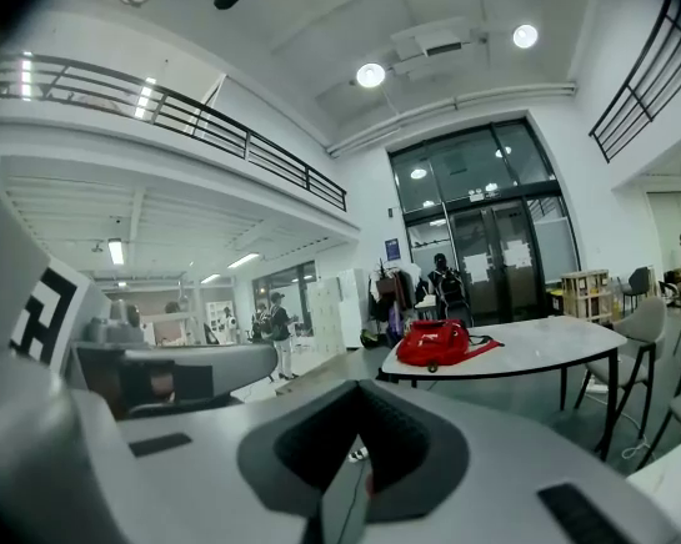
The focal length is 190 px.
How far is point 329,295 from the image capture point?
4193mm

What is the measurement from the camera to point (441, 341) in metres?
0.819

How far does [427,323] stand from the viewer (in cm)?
97.9

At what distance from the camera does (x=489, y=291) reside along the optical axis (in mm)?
3075

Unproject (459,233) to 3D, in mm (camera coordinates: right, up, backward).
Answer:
(2422, 831, -3461)

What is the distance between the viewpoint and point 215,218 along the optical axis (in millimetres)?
2876

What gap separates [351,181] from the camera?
4576 millimetres

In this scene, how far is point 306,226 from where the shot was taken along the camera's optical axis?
10.427ft

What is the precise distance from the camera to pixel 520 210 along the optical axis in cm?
278.1

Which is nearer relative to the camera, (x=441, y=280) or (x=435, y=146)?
(x=441, y=280)

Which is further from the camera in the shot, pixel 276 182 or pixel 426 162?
pixel 426 162

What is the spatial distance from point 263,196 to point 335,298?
8.293 feet

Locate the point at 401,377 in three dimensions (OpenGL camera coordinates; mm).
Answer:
(258, -453, -712)

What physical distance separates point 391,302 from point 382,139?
397.0 centimetres

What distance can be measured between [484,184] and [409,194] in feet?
5.502

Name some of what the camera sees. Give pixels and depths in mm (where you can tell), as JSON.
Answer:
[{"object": "railed balcony", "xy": [163, 101]}, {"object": "red bag", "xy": [432, 341], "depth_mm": 851}]

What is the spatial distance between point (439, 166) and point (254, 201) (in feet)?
12.974

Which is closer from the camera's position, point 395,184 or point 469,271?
point 469,271
